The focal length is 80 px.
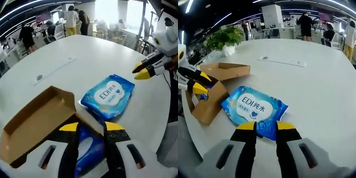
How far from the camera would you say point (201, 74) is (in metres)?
0.175

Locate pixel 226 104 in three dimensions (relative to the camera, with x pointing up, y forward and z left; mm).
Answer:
(-48, 210, 121)

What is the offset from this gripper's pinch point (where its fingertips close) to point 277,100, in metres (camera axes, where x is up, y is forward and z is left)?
(0.022, 0.080, -0.021)

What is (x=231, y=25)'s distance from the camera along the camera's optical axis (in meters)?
4.162

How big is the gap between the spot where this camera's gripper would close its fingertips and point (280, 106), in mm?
73

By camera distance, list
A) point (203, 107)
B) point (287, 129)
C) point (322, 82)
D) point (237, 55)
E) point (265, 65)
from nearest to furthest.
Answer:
point (287, 129) → point (203, 107) → point (322, 82) → point (265, 65) → point (237, 55)

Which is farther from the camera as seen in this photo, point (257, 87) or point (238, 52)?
point (238, 52)

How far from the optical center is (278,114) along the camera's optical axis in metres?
0.184

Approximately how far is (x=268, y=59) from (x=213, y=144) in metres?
0.490

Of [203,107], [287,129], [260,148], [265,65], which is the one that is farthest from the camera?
[265,65]

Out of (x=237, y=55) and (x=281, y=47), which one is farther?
(x=237, y=55)

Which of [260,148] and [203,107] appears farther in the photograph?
[203,107]

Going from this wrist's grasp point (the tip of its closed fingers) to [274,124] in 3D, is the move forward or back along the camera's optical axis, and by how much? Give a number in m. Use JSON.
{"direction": "forward", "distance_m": 0.038}

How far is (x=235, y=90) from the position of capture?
0.809 feet

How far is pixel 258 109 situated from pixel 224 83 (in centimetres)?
26.6

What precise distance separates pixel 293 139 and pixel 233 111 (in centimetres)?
18.9

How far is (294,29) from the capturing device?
2216 millimetres

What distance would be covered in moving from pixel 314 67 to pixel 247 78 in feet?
1.099

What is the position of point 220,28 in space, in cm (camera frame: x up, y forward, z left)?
(477.7, 395.2, 367.4)

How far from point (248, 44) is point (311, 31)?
2.359 metres

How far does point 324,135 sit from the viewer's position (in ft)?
0.455

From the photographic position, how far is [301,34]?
6.411 feet

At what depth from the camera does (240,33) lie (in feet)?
1.918

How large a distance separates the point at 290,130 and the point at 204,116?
26.1 centimetres

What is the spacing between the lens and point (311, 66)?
1.133 feet

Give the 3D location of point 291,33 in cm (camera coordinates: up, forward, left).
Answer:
(209.1, 232.7, -95.3)

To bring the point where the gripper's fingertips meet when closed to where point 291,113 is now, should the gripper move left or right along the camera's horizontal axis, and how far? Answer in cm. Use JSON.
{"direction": "right", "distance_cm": 6.2}
